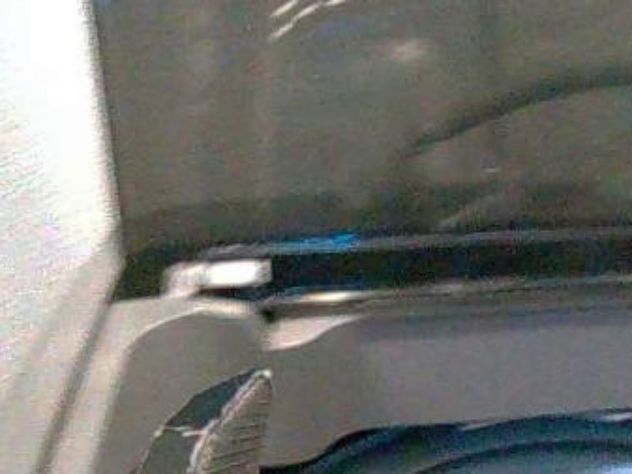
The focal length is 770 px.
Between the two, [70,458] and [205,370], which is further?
[205,370]

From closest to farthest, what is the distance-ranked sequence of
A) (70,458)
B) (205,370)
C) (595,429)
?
1. (70,458)
2. (205,370)
3. (595,429)

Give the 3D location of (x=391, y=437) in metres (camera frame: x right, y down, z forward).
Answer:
(0.048, 0.129, 0.480)

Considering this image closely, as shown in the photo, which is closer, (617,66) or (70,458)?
(70,458)

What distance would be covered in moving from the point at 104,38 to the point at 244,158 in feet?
0.28

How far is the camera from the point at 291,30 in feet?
1.24

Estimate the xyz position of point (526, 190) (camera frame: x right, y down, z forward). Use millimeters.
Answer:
(115, -26, 413)

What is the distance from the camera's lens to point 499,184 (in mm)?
412

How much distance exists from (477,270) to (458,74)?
4.06 inches

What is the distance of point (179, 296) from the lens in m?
0.38

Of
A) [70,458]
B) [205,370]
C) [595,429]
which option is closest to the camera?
[70,458]

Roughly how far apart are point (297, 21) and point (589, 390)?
0.26 m

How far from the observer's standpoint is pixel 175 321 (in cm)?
36.2

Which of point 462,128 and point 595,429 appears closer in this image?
point 462,128

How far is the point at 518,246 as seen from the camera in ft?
1.31

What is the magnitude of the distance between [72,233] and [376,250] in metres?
0.28

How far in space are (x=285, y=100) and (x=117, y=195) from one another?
3.76 inches

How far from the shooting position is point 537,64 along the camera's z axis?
392 mm

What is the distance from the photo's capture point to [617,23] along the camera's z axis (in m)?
0.39

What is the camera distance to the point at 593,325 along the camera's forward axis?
0.41 metres

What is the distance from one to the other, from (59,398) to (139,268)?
0.354 feet

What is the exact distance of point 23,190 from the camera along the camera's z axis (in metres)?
0.57

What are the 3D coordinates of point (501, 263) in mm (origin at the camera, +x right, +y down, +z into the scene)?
(100, 14, 406)
